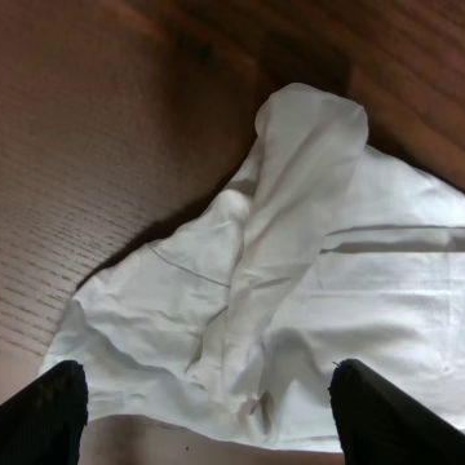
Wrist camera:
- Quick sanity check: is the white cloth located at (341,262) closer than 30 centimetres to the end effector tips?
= Yes
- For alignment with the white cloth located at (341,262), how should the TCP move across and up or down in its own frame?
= 6.7 centimetres right; 3.5 centimetres down
